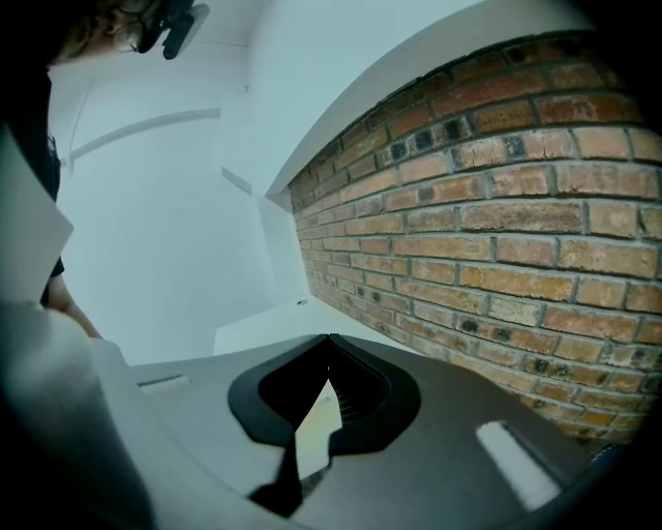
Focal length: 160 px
Query: Please compute the straight-line distance between point (x=443, y=233) and point (x=434, y=302). (in cm) Just the number.
Result: 17.4
Query: distance from point (x=258, y=149) to point (x=297, y=276), in cm? Just the number.
Result: 76.1
Query: In this picture, how far from the camera is point (x=443, y=233), in cm? Just the number.
Result: 29.3
Query: I want the one farther from the camera, point (x=297, y=276) or point (x=391, y=313).
Result: point (x=297, y=276)
Query: Find the depth of point (x=258, y=149). (in cm) Just the number.
Result: 62.7
Query: Which has the larger distance to the camera, point (x=236, y=347) or point (x=434, y=302)?
Result: point (x=236, y=347)
Query: Work out how far point (x=327, y=182) is from the camera's viewpoint. (in cm) Just the number.
Result: 57.6
Query: Between point (x=236, y=347) and point (x=391, y=313), how far is it, in cm? Just the number.
Result: 65.4
